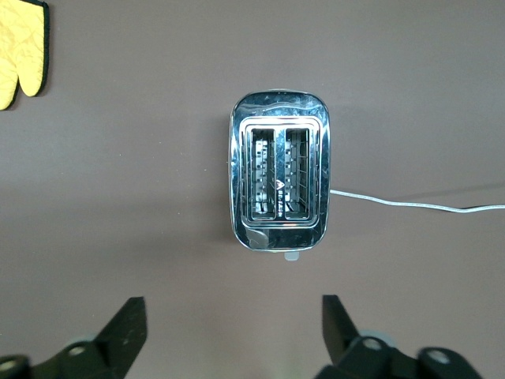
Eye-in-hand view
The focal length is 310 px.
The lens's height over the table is 0.646m.
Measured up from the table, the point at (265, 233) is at 0.180m.
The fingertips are 0.490m off the table.
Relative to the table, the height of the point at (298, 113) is 0.184m.
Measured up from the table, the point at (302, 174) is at 0.167m.
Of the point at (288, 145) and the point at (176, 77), the point at (288, 145) is higher.
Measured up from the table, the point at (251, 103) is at 0.182m.
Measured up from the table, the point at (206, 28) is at 0.000m.
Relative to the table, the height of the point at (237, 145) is 0.178m.
